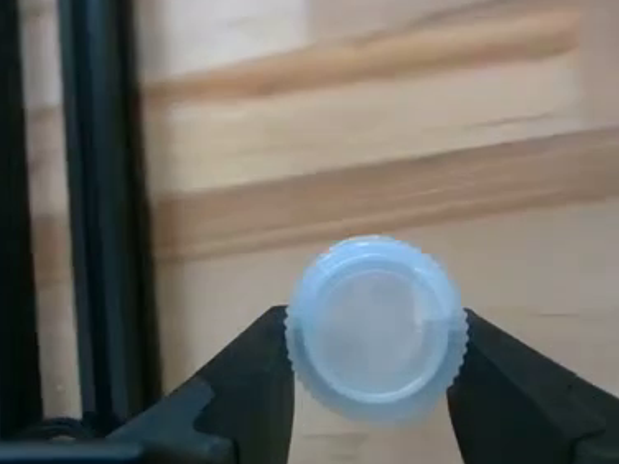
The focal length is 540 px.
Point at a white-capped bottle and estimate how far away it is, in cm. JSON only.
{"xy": [376, 328], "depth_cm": 8.3}
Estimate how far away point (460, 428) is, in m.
0.09
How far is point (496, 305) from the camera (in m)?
0.16
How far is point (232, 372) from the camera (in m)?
0.07
